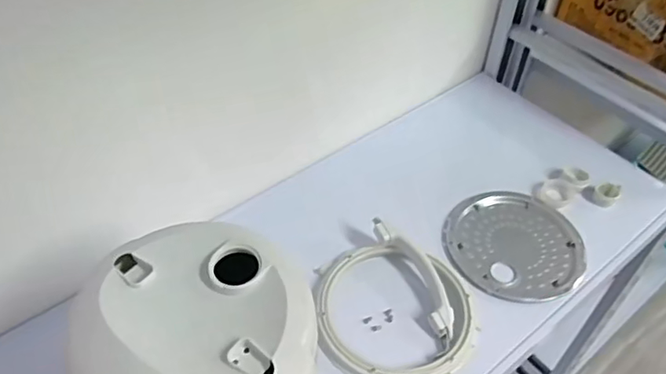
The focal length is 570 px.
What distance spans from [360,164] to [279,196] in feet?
0.63

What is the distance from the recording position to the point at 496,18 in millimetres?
1004

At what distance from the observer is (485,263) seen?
2.495 ft

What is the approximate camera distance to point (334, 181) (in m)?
1.28

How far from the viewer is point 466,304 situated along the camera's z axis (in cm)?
70.6

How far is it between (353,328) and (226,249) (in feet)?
0.83

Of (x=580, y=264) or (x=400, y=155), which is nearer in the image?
(x=580, y=264)

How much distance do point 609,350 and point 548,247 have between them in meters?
1.24

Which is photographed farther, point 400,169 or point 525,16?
point 400,169

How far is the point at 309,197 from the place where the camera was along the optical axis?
1.29 metres

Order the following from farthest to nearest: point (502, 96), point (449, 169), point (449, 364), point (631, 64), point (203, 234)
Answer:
point (449, 169), point (502, 96), point (631, 64), point (449, 364), point (203, 234)

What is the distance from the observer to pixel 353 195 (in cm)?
128.0

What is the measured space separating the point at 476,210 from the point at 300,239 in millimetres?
548

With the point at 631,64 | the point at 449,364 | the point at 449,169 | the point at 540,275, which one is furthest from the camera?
the point at 449,169

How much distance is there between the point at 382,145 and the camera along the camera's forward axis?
124.6 cm

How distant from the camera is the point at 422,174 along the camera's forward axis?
4.050 feet

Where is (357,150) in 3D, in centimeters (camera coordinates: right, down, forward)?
(5.4, -8.0, 125.2)

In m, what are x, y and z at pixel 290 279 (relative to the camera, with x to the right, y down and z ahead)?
(-0.036, 0.079, 0.487)

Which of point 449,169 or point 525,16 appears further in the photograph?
point 449,169

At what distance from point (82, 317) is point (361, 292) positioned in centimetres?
35.7

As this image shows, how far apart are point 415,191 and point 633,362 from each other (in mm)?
1089

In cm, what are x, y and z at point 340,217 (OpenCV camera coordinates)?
(1.7, 6.9, 129.8)

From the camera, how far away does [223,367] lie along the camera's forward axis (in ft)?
1.43
